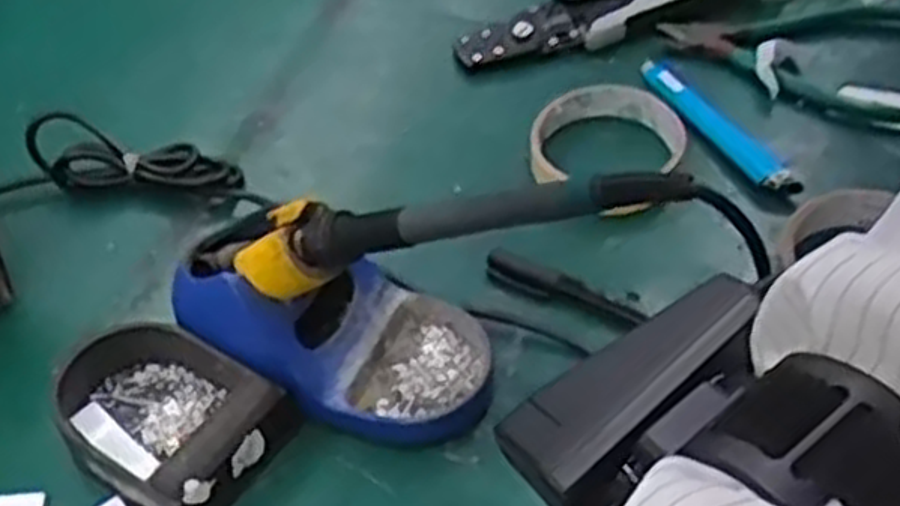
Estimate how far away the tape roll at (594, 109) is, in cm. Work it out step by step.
Opposite edges: (529, 146), (688, 146)
True span ~ 8.8 cm
Span in pixels = 688 - 529 = 159 px
Focal length ~ 1110 px
Distance = focal length * true span / span in pixels = 1110 * 8.8 / 159 = 61.4 cm
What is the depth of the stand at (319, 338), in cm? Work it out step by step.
Opposite edges: (185, 256), (483, 416)
True span ~ 15.8 cm
Span in pixels = sqrt((483 - 185)**2 + (416 - 256)**2) = 338 px
Distance = focal length * true span / span in pixels = 1110 * 15.8 / 338 = 51.9 cm
